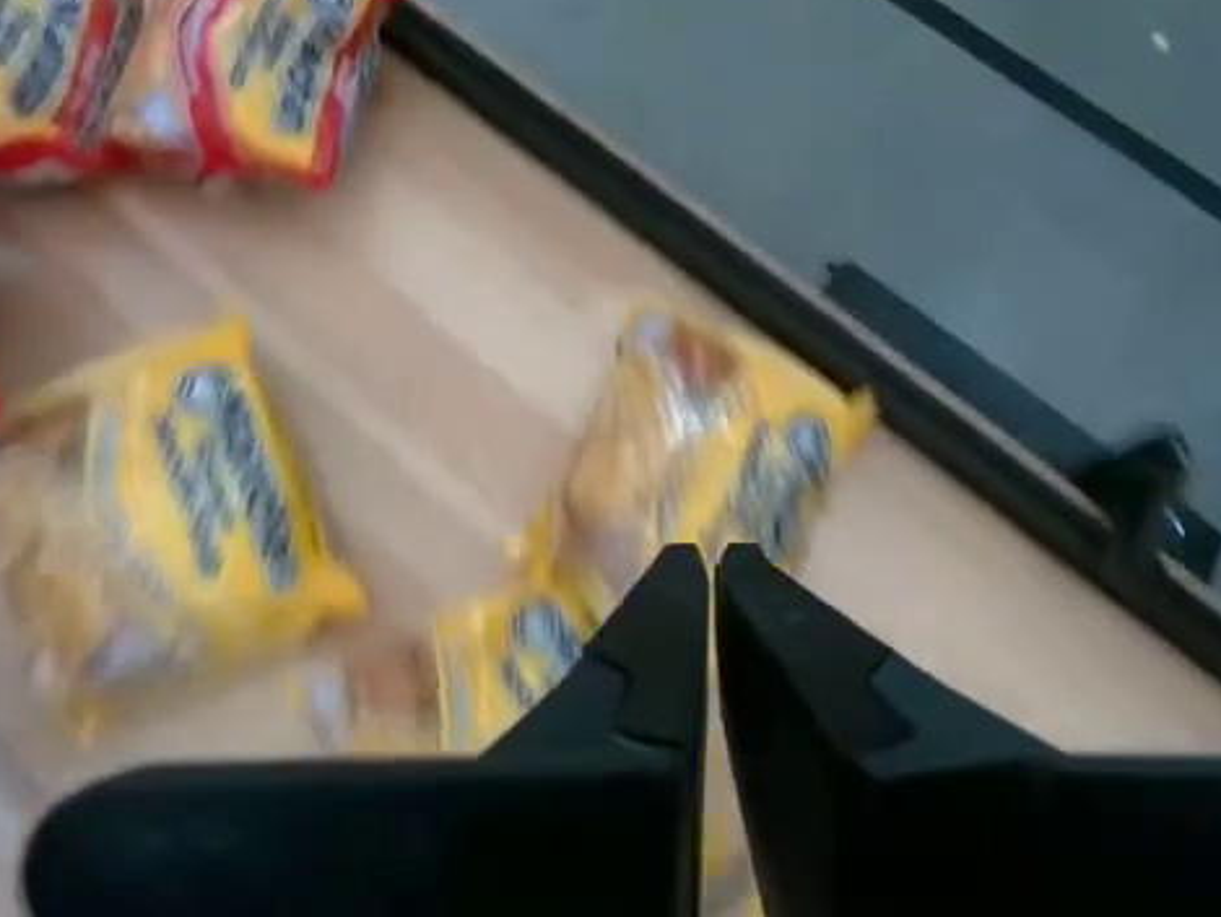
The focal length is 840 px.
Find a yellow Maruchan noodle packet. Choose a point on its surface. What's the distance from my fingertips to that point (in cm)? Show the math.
Where the fingertips would meet: at (725, 596), depth ≈ 10.9 cm
Yellow Maruchan noodle packet: at (172, 575), depth ≈ 31.0 cm
Ahead = object depth − fingertip depth = 31.0 − 10.9 = 20.1 cm
Right of the fingertips ≈ -18.6 cm
Down from the fingertips ≈ 2.7 cm
Distance = √(ahead² + right² + down²) = √(20.1² + (-18.6)² + 2.7²) = 27.5 cm
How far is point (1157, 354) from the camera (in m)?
1.53
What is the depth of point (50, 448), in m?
0.32
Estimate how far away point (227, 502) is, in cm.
32.4
